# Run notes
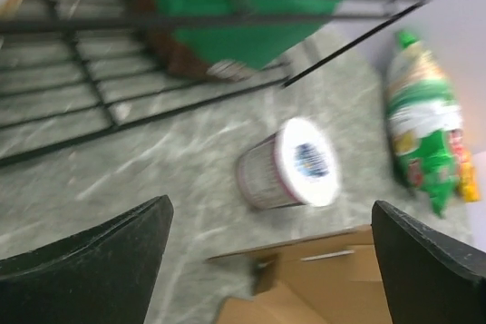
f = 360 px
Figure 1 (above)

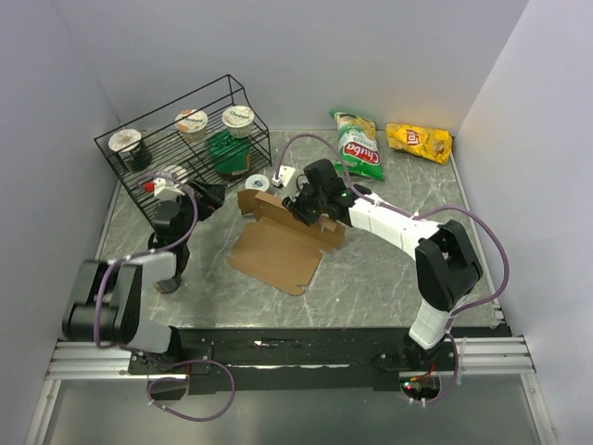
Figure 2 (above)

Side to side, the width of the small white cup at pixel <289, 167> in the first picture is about nine centimetres.
